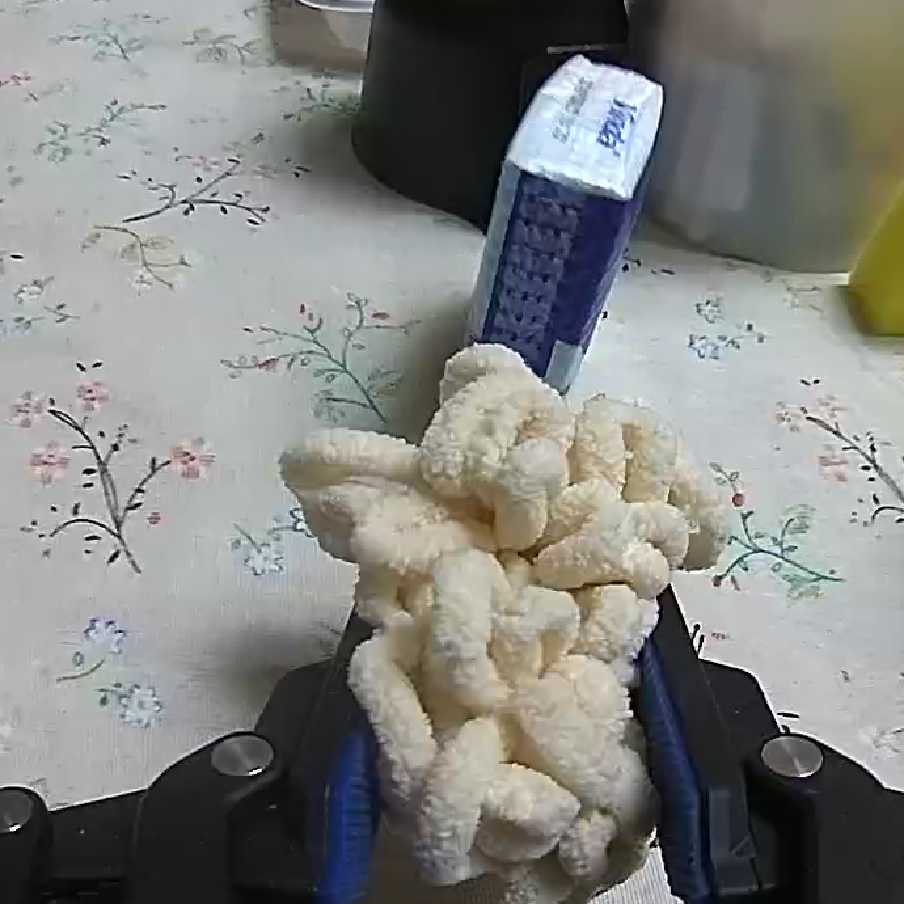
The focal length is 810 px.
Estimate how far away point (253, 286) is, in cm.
21.2
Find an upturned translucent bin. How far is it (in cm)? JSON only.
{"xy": [805, 45], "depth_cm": 20.2}
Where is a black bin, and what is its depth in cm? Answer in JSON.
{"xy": [493, 5], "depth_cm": 20.5}
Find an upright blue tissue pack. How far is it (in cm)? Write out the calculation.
Location: (577, 214)
Opposite edges: (495, 197), (629, 240)
Size in the image = √((629 − 495)² + (240 − 197)²) = 141 px
Real size ≈ 2.6 cm
Distance from the camera = focal length × real size ÷ size in the image = 810 × 2.6 ÷ 141 = 14.9 cm
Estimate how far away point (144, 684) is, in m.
0.14
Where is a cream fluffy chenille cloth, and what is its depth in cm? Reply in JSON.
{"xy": [518, 556], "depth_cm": 10.2}
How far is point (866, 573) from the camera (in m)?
0.18
